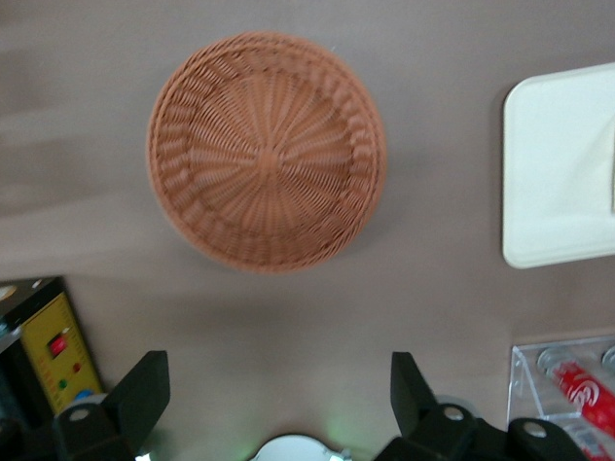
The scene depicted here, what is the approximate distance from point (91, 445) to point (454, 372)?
655 mm

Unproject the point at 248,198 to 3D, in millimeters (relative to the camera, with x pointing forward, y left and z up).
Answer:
(525, 81, 44)

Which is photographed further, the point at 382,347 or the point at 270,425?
the point at 270,425

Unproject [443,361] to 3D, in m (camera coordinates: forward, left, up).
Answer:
(0.628, -0.229, -0.221)

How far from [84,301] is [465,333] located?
613 millimetres

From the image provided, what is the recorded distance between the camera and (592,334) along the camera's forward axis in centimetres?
60.8

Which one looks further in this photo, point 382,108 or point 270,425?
point 270,425

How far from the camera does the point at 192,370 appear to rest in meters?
0.637

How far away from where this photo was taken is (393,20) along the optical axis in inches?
18.10

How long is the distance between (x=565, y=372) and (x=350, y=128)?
0.490m

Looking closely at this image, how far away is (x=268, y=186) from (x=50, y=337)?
377 mm

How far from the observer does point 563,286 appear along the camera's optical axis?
1.900 ft

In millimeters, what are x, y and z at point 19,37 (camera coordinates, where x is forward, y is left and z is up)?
(470, 352, 237)

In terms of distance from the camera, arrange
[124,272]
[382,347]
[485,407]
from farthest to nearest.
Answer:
[485,407] → [382,347] → [124,272]

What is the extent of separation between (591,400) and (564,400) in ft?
0.385

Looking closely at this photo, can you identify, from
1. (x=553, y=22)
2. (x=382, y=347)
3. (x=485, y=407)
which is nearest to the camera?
(x=553, y=22)

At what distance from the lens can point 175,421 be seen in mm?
676

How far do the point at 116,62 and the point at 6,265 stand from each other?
0.355m

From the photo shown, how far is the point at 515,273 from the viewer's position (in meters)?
0.573

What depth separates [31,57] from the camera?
0.477 meters

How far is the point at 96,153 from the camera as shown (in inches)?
20.29

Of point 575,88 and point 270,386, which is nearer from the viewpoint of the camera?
point 575,88

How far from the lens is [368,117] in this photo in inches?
17.44
